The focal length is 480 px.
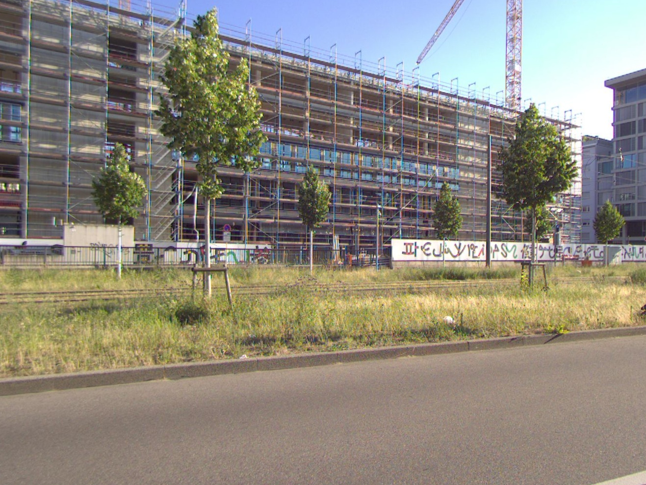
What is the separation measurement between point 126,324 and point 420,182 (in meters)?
52.4

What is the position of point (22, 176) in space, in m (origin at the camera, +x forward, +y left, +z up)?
(37.29, 22.04, 4.65)

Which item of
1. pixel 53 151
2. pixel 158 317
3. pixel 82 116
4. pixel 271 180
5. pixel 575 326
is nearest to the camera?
pixel 575 326

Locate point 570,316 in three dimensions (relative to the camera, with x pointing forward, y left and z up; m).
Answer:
(8.44, -4.48, -1.28)

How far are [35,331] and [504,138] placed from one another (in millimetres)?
13255

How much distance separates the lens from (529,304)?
35.1 feet

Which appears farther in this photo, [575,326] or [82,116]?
[82,116]

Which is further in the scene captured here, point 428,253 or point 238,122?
point 428,253

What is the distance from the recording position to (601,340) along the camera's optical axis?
7.20 metres

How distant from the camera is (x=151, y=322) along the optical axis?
26.9 feet

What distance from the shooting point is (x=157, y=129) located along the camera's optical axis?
9508mm

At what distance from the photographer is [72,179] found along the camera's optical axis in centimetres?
3881

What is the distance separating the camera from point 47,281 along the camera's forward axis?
18.2 metres

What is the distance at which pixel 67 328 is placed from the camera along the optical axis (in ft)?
26.0

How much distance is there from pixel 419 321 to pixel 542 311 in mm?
2742

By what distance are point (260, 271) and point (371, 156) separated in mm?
32681

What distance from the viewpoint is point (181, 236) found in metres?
42.7

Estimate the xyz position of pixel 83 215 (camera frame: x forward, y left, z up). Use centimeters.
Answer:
(4077, 1937, 209)

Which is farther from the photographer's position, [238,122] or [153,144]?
[153,144]

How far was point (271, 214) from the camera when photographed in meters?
48.2

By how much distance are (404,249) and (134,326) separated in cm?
4149

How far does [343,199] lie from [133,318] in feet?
141

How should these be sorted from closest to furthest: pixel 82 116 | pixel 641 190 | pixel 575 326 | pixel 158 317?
pixel 575 326
pixel 158 317
pixel 641 190
pixel 82 116
